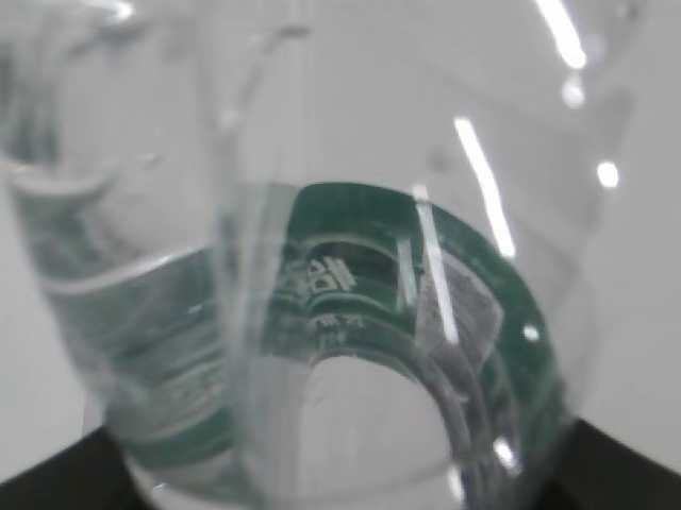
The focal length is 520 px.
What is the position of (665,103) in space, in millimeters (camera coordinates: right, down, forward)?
(192, -79, 314)

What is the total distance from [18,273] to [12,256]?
12 mm

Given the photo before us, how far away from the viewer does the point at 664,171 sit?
303 millimetres

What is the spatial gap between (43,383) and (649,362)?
35.3 cm

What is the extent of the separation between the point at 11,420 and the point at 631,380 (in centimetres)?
33.9

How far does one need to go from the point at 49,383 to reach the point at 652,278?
1.209 ft

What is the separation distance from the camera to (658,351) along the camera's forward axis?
272 mm

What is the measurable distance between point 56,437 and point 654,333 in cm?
36.9

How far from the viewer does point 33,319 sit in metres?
0.324

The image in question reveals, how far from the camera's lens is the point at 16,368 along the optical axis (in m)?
0.304

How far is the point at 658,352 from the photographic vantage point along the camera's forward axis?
27.2 centimetres

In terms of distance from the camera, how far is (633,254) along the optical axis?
287mm

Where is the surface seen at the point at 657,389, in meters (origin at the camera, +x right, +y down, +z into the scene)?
(0.160, 0.078, 0.268)

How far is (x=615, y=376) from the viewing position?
0.884ft

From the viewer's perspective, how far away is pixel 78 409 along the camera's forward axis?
38.0cm

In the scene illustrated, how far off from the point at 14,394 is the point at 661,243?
37.5cm

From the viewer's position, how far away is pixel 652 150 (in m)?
0.306

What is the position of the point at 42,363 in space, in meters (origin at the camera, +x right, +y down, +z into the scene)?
(-0.190, 0.081, 0.333)
